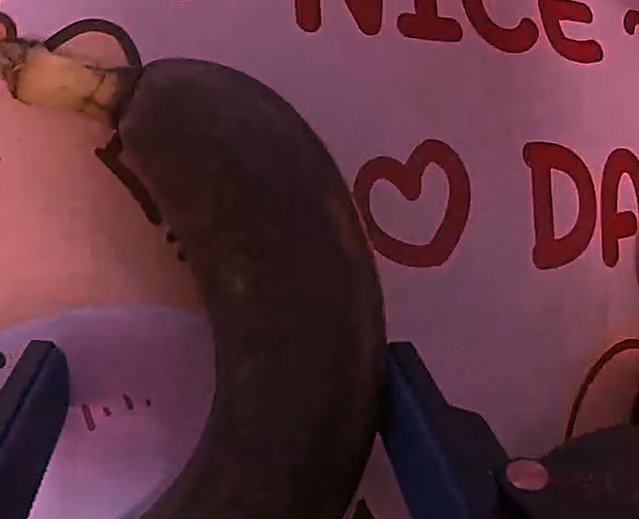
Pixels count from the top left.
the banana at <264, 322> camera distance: 10.1 cm
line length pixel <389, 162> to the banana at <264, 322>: 5.4 cm
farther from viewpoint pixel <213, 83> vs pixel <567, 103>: pixel <567, 103>
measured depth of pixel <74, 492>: 11.5 cm
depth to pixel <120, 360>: 11.9 cm
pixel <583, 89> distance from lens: 15.1 cm
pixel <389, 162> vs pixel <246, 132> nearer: pixel <246, 132>
